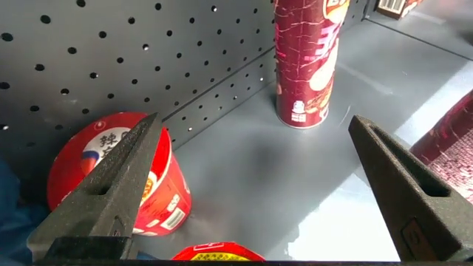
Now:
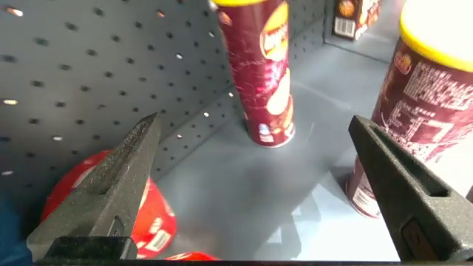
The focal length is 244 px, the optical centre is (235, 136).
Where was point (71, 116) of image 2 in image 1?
[84, 67]
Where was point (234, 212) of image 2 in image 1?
[256, 195]
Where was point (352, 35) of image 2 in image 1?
[399, 12]
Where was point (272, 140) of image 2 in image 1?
[304, 120]
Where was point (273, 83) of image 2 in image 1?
[323, 52]
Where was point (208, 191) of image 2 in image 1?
[228, 169]
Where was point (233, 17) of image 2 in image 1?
out of view
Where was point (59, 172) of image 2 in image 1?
[66, 132]
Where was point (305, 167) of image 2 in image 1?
[338, 154]
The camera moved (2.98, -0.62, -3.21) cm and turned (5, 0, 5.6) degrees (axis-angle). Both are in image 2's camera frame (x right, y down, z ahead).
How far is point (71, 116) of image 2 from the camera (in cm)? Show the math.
In image 1: (84, 67)
Lens distortion: small
Without the rotation = (84, 67) rotated by (-5, 0, -5.6) degrees = (82, 104)
Shift in y = 104 - 116 = -12 px
Pixels from centre = 104 - 136 = -32 px
Depth = (focal length · move down - pixels from centre · move ahead) / shift = (244 · (-0.62) - (-32) · (-3.21)) / (-12) = (-151.28 - 102.72) / (-12) = -254 / (-12) = 21.2 cm
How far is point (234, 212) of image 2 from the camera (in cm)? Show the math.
In image 1: (256, 195)
Lens distortion: small
Without the rotation = (256, 195) rotated by (-5, 0, -5.6) degrees = (263, 216)
Shift in x = 263 - 234 = 29 px
Pixels from centre = 263 - 235 = 28 px
Depth = (focal length · move right - pixels from centre · move ahead) / shift = (244 · 2.98 - 28 · (-3.21)) / 29 = (727.12 - (-89.88)) / 29 = 817 / 29 = 28.2 cm
